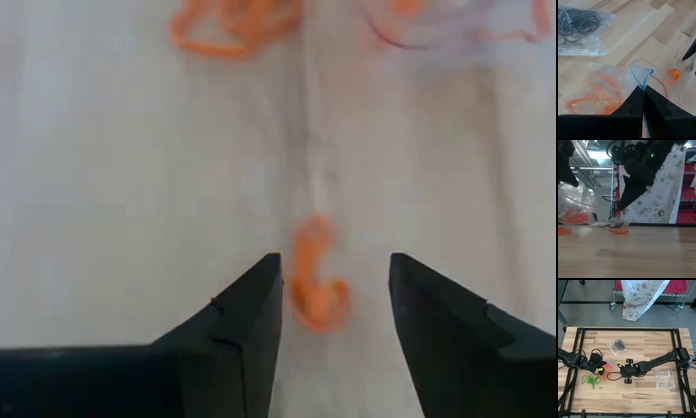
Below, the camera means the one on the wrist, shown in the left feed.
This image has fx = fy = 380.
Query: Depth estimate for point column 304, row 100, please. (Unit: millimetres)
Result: 182mm
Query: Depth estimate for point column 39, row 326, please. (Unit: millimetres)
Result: 149mm
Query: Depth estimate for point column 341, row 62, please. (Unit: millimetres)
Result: 189mm
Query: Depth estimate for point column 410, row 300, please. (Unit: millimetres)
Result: 88mm
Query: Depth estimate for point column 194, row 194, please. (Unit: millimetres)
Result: 166mm
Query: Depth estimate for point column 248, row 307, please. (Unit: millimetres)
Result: 72mm
